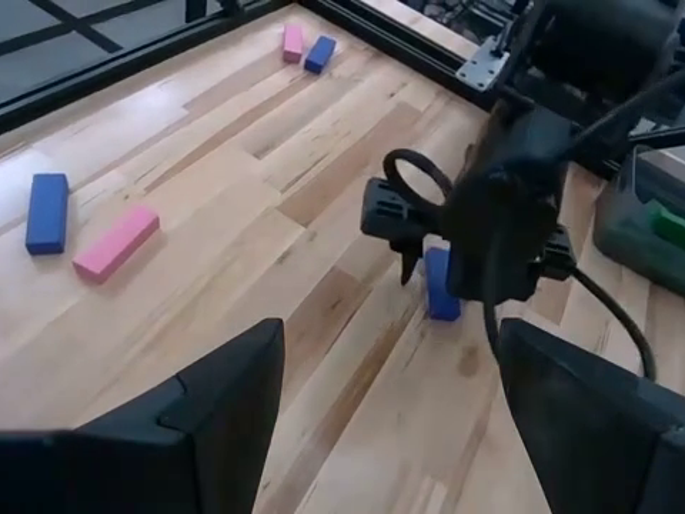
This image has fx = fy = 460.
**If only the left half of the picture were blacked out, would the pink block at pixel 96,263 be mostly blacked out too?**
Yes

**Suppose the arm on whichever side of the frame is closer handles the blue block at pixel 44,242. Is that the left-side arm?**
Yes

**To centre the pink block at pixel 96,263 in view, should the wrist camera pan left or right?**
Left

